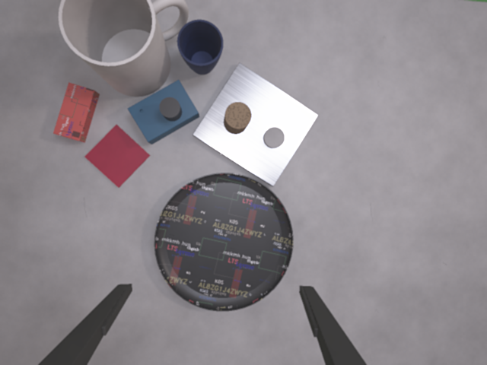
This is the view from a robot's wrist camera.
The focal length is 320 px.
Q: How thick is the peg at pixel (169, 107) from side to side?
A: 0.9 in
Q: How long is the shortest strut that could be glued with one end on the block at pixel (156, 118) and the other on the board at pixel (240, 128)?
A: 0.2 in
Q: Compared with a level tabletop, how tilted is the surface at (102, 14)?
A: 90°
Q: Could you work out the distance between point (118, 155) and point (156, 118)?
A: 2.7 in
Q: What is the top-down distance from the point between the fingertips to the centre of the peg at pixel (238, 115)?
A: 5.1 in
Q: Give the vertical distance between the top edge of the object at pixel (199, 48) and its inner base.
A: 2.3 in
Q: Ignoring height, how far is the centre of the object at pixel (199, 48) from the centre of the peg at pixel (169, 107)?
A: 3.0 in
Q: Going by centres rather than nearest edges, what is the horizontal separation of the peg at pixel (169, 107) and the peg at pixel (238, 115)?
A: 3.0 in
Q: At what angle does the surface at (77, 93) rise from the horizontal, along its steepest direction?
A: 0°
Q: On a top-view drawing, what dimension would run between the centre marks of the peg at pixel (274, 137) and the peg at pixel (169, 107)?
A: 5.0 in
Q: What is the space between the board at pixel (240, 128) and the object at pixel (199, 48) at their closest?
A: 0.9 in
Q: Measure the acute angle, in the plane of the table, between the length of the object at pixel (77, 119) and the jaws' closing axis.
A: 75°
